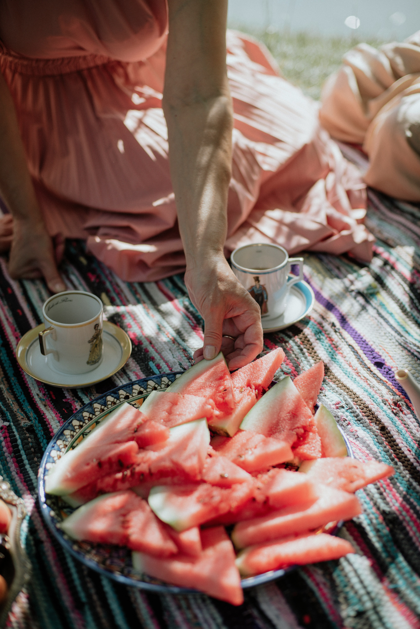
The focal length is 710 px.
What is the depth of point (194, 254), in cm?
88.9
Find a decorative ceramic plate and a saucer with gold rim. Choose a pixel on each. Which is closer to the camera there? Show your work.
Decorative ceramic plate: at (60, 509), depth: about 68.8 cm
Saucer with gold rim: at (70, 380), depth: about 88.7 cm
Compare the depths: 68.8 < 88.7
Answer: decorative ceramic plate
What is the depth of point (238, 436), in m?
0.761
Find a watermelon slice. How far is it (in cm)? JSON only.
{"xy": [156, 463], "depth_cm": 69.8}
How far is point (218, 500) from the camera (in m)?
0.667
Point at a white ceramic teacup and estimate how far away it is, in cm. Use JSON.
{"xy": [72, 332], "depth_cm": 86.1}
